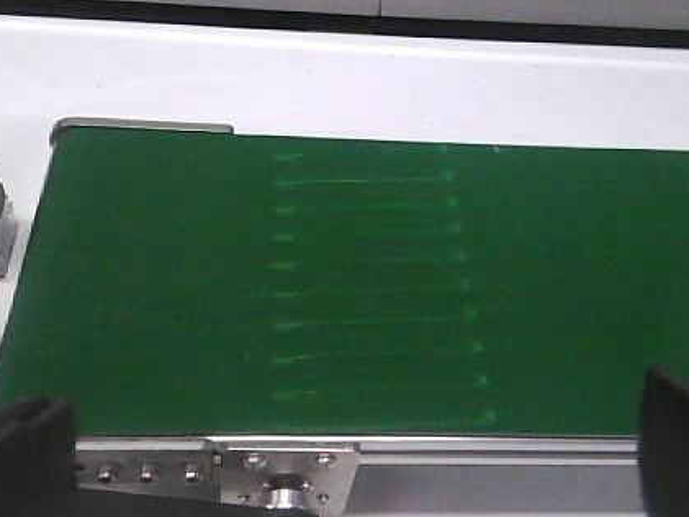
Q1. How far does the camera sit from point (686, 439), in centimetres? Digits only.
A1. 10.6

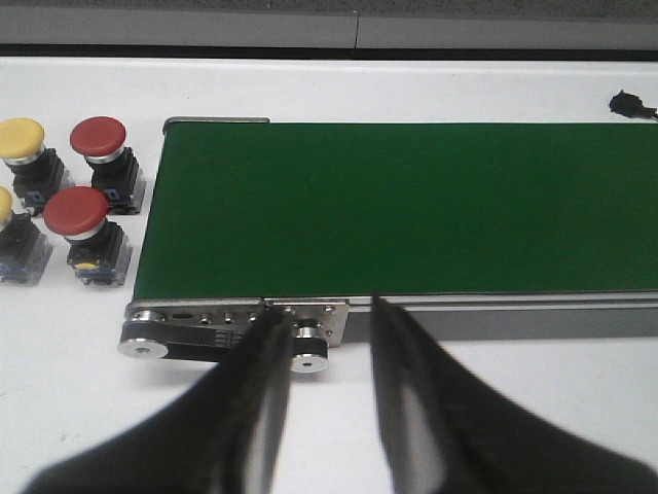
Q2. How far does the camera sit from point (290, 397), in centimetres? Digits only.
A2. 34.3

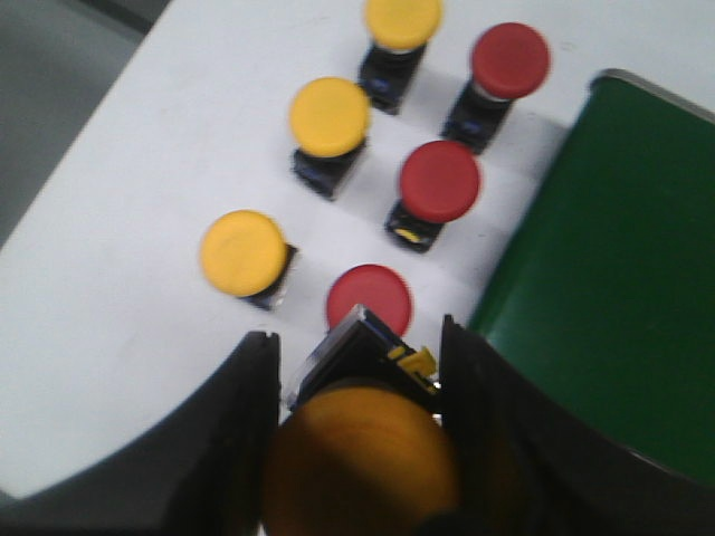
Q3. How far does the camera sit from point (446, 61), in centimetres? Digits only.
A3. 34.1

